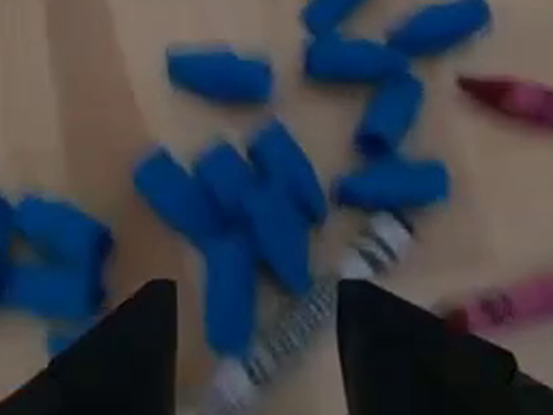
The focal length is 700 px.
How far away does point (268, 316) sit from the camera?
0.496 ft

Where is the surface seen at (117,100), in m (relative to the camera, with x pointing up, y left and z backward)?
(0.025, 0.037, -0.161)

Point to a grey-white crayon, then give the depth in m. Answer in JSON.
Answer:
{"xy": [279, 355], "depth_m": 0.149}

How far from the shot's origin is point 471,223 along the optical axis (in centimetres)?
16.2

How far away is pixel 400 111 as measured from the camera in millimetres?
159

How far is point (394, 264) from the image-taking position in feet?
0.516

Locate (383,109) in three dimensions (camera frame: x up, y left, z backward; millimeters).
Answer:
(22, -23, -159)

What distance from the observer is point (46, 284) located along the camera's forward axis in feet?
0.461

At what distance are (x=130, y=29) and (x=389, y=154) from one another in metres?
0.068

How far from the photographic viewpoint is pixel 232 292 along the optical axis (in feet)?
0.478

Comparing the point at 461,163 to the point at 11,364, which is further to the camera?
the point at 461,163

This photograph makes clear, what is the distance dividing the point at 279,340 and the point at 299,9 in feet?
0.261

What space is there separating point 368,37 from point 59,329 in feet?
0.324

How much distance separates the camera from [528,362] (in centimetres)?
15.4

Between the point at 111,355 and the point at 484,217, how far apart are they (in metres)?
0.110

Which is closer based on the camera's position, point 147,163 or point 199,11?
point 147,163

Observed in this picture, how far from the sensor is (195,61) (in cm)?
15.9
